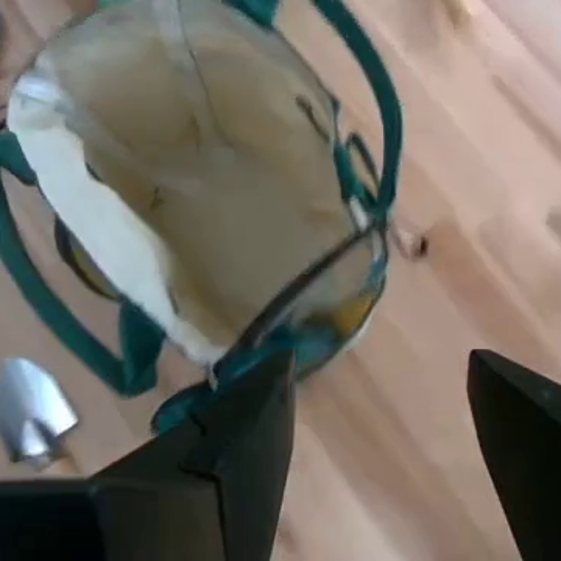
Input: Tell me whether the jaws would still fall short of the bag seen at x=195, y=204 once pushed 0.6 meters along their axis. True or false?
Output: false
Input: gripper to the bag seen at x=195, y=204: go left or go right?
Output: left
